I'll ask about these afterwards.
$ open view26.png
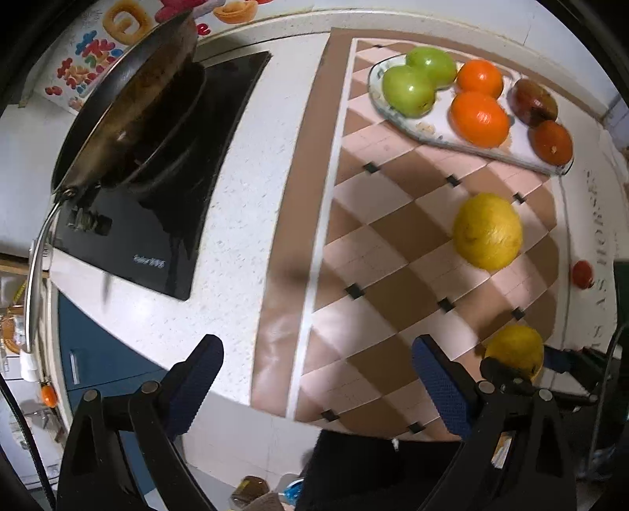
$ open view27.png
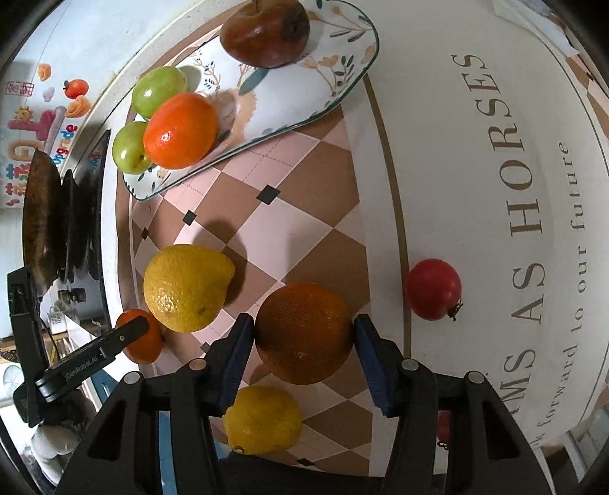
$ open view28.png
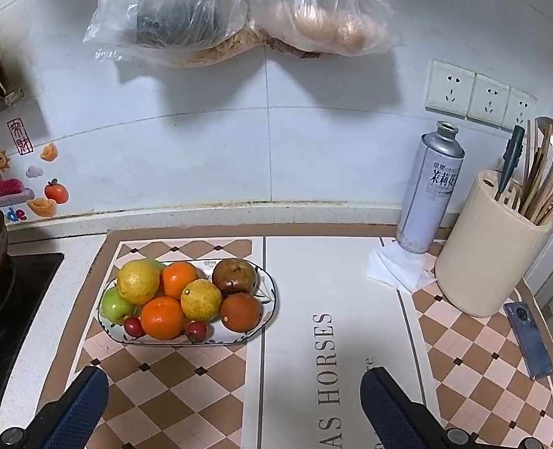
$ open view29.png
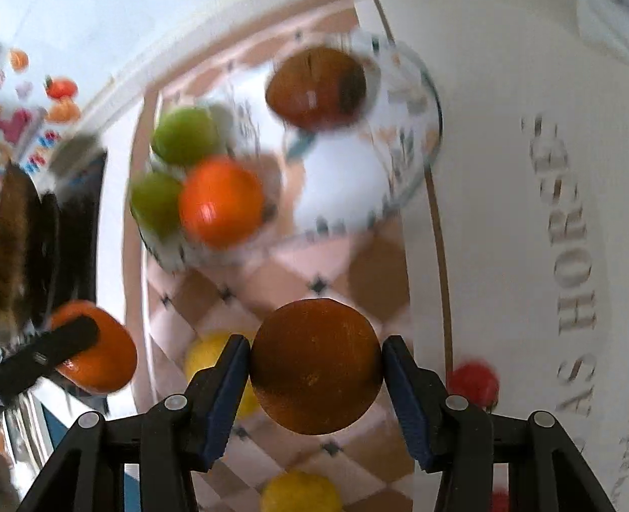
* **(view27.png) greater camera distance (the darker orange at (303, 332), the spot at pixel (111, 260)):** The spot at pixel (111, 260)
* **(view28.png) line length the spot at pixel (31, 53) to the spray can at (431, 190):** 27.5 inches
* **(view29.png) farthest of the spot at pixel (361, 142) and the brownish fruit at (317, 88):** The spot at pixel (361, 142)
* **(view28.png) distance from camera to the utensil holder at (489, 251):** 15.1 inches
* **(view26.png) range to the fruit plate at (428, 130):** 7.8 inches
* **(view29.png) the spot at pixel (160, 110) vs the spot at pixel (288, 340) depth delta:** 8.8 inches
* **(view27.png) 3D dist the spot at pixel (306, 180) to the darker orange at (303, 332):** 3.8 inches
